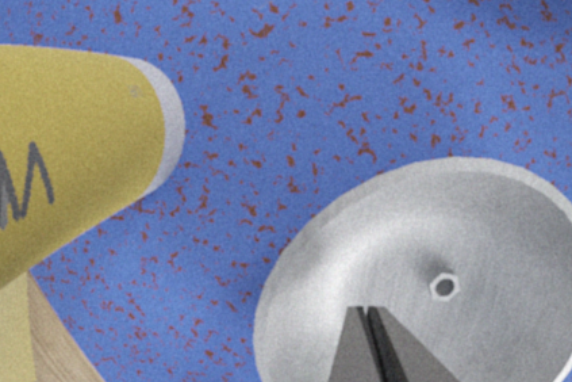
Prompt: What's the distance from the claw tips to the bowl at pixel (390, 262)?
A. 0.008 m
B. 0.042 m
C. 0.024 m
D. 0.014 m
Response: C.

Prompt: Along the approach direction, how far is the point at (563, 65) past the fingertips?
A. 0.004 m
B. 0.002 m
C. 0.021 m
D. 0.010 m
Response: C.

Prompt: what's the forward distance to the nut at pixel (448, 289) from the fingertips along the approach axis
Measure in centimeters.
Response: 1.6 cm

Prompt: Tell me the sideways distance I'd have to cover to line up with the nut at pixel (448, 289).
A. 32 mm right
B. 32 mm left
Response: A.

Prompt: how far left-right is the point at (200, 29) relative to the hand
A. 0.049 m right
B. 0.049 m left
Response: B.

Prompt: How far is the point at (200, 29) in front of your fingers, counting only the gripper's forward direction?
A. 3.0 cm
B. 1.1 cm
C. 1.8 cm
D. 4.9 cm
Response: A.

